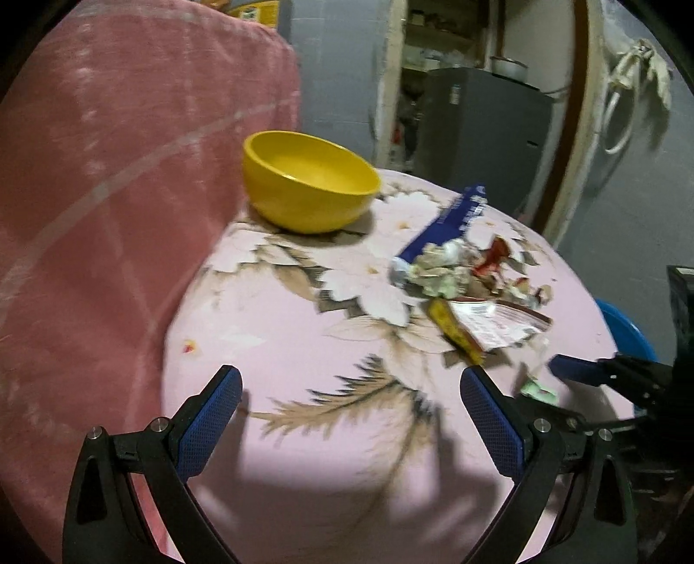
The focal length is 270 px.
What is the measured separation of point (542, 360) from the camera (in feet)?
0.579

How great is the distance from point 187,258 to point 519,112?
1.288 meters

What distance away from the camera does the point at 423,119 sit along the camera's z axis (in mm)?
1194

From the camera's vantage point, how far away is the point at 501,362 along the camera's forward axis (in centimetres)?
16.9

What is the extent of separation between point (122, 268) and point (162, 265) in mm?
42

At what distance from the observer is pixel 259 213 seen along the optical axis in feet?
0.804

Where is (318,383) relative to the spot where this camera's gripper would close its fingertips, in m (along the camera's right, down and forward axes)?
(-0.016, 0.015, 0.009)

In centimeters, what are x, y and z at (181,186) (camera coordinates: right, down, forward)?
(-12.2, -7.7, 15.5)

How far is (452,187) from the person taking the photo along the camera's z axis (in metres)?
1.043

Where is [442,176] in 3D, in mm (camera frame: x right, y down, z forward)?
(428, -529, 1085)

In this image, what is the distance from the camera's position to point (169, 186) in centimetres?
14.1

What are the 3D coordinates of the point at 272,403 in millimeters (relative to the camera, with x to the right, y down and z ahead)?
(-40, 58, 127)

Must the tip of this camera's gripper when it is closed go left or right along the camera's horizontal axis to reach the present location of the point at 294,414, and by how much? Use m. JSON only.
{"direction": "left", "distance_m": 0.028}

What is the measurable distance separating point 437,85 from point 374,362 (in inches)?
54.42

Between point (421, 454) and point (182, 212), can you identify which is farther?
point (182, 212)

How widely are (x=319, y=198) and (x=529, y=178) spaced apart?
1.278 meters

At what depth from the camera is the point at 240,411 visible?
0.396 ft

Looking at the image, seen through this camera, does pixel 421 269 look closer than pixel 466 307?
No

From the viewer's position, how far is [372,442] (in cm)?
12.3

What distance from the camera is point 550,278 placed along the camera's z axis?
261 mm

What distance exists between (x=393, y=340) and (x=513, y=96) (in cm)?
121.7

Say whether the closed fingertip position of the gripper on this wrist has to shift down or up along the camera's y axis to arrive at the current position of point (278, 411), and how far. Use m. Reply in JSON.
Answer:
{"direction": "down", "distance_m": 0.026}

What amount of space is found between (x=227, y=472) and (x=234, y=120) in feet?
0.976

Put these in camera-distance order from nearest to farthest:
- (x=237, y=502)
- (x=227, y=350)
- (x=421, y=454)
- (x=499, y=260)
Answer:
1. (x=237, y=502)
2. (x=421, y=454)
3. (x=227, y=350)
4. (x=499, y=260)

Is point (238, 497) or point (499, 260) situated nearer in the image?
point (238, 497)

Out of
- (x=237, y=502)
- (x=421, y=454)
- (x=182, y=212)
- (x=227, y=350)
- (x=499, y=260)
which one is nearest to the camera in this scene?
(x=237, y=502)

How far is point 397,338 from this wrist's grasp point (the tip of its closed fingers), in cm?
5.3
